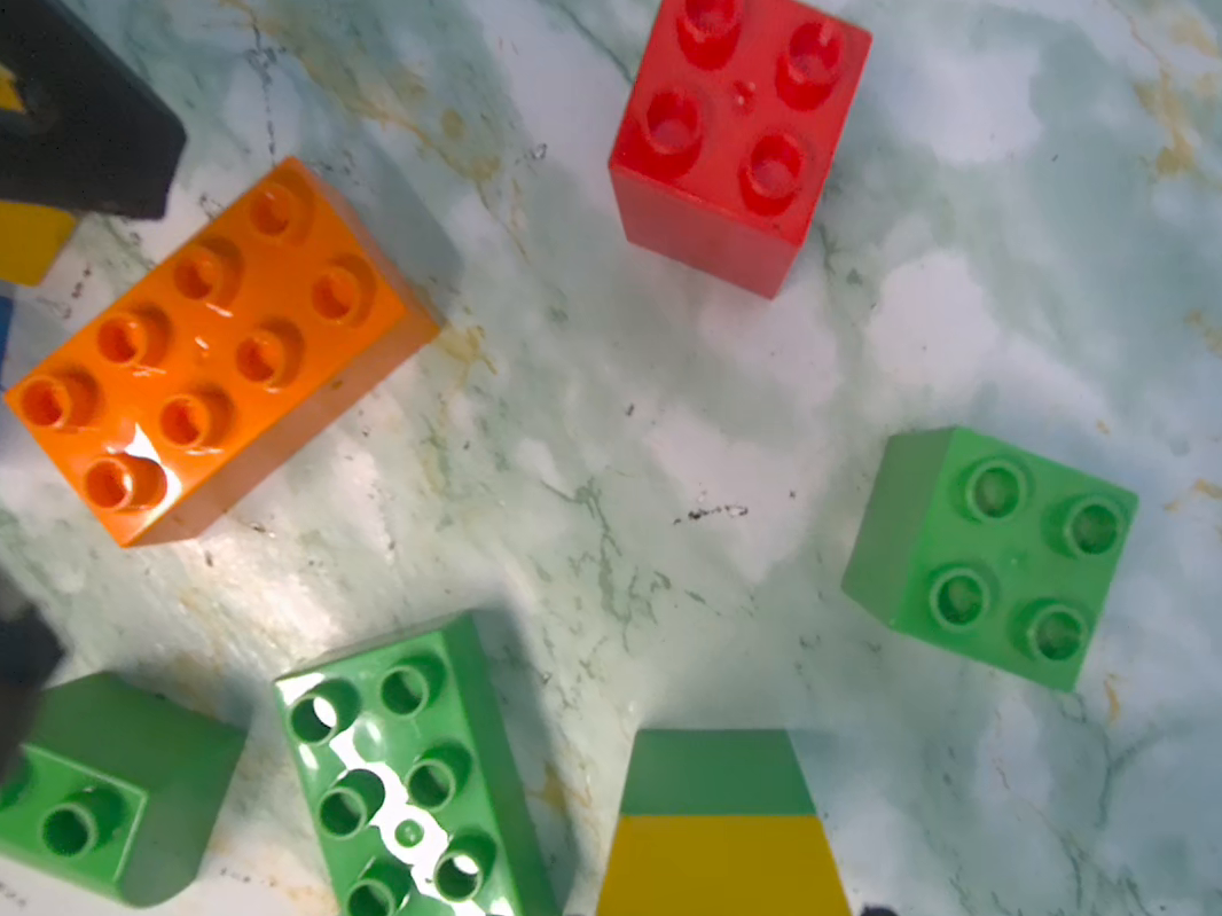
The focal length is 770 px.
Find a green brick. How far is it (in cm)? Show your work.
Position in the image: (104, 815)
Endpoints: (55, 876), (131, 686)
Span in pixels = √((131 − 55)² + (876 − 686)²) = 205 px
Real span ≈ 3.5 cm
Distance = focal length × real span ÷ span in pixels = 770 × 3.5 ÷ 205 = 13.1 cm
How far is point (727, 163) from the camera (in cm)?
11.6
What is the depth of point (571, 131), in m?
0.151
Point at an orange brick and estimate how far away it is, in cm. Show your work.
Position in the image: (273, 319)
Endpoints: (73, 487), (369, 240)
Span in pixels = √((369 − 73)² + (487 − 240)²) = 386 px
Real span ≈ 6.2 cm
Distance = focal length × real span ÷ span in pixels = 770 × 6.2 ÷ 386 = 12.4 cm
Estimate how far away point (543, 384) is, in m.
0.154
